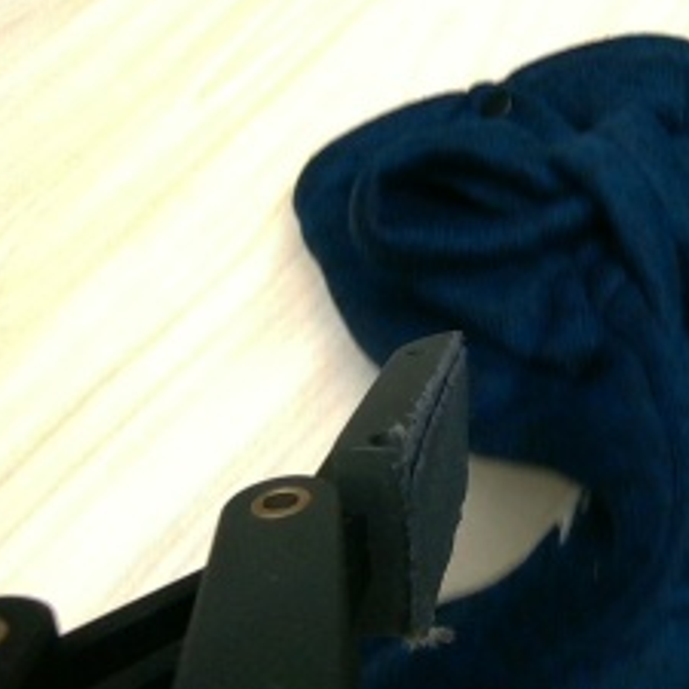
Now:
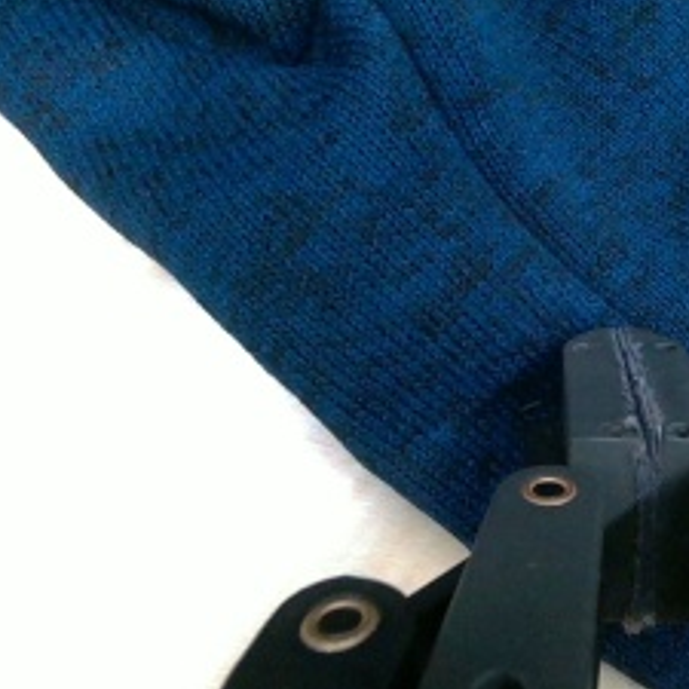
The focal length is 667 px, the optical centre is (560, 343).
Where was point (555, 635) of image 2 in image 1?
on the gripper
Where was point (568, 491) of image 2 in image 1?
on the gripper
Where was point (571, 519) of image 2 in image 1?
on the gripper
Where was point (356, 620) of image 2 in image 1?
on the gripper
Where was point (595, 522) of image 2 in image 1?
on the gripper
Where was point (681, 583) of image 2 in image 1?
on the gripper
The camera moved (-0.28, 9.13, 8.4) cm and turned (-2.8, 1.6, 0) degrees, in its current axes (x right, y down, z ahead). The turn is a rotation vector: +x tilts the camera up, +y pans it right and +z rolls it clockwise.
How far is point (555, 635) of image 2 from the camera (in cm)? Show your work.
Same point in image 1: it moves with the camera, so can't triangulate
Depth by eye ≈ 5.3 cm
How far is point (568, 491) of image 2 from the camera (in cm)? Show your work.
Same point in image 1: it moves with the camera, so can't triangulate
Depth by eye ≈ 7.2 cm
